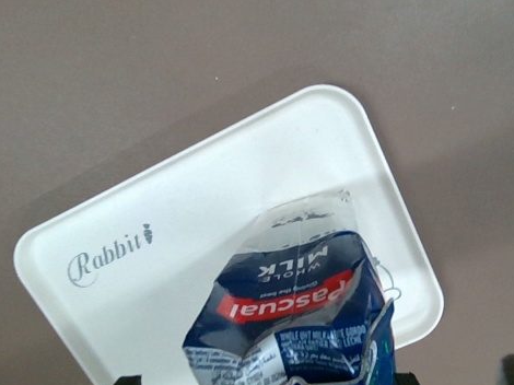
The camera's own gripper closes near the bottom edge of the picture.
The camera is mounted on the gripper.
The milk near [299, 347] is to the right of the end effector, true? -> Yes
